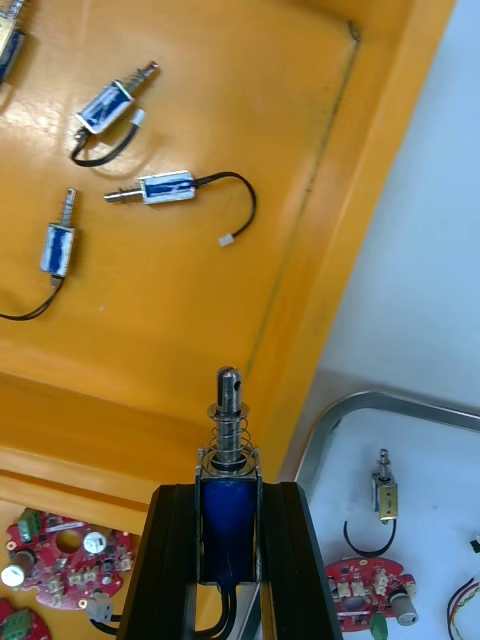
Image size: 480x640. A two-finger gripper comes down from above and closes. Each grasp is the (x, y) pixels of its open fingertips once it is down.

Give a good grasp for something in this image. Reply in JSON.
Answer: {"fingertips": [[357, 481], [405, 478]]}

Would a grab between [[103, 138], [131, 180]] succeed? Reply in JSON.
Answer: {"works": true}

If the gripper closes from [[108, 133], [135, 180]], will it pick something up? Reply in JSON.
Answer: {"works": true}

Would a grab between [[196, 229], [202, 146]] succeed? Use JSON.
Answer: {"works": true}

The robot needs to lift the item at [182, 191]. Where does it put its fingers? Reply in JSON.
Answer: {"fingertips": [[178, 155], [183, 219]]}

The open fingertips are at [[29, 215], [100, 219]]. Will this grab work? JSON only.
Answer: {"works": true}

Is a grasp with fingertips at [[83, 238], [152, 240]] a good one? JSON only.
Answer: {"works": false, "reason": "misses"}

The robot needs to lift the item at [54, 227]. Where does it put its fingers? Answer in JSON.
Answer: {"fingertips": [[33, 230], [95, 243]]}

